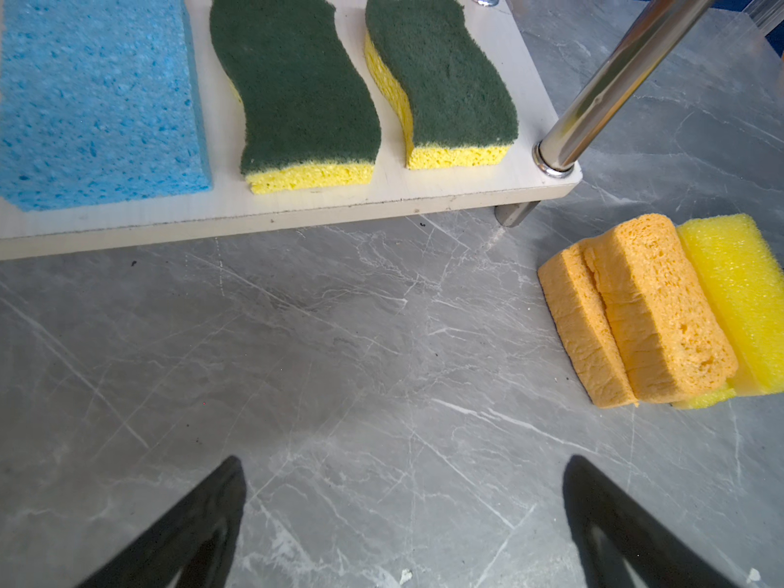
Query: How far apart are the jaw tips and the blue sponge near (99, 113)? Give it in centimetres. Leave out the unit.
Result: 19.7
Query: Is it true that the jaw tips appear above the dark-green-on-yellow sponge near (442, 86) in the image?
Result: no
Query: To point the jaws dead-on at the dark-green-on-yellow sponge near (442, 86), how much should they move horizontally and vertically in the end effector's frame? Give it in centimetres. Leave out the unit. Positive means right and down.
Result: [2.4, -10.0]
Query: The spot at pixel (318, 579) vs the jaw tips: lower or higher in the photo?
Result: lower
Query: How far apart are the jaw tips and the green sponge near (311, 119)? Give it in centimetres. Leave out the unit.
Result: 15.4
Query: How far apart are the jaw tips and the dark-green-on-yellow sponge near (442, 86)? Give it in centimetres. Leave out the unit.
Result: 18.9
